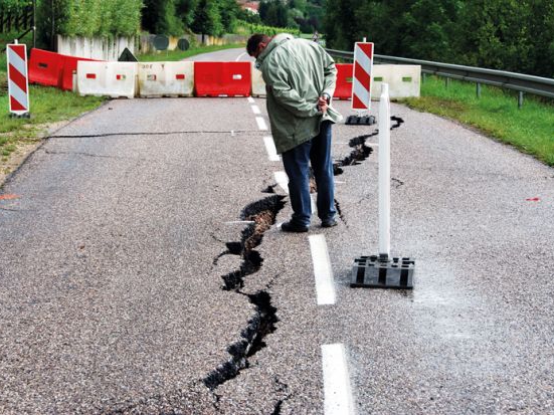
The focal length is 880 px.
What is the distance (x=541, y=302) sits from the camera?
5.16 meters

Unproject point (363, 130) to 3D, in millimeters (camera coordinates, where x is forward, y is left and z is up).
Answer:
(13490, -1330, 1191)

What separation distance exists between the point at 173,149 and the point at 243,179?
257 cm

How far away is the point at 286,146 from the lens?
7.05 metres

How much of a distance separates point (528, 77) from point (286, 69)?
10.7 metres

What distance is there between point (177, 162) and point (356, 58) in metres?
5.30

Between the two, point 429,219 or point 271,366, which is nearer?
point 271,366

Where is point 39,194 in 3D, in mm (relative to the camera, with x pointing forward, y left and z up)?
(8768, 2365, 130)

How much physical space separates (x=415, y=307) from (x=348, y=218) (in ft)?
8.16

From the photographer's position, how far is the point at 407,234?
696 cm

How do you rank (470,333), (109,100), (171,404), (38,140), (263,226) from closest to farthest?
(171,404) < (470,333) < (263,226) < (38,140) < (109,100)

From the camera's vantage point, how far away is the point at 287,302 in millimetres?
5199

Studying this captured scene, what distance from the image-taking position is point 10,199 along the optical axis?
8.54 metres

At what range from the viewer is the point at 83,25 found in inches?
1433

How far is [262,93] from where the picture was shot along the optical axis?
21425 millimetres

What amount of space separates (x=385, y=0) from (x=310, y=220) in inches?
1507

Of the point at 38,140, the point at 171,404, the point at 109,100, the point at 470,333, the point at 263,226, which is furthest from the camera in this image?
the point at 109,100

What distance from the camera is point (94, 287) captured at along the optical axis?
5.60m

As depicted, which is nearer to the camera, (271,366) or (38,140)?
(271,366)

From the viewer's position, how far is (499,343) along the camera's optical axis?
14.8 feet

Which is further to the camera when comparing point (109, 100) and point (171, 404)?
point (109, 100)

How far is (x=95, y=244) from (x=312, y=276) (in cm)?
190

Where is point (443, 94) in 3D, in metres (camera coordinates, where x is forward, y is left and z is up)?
(20.57, -3.92, 2.64)
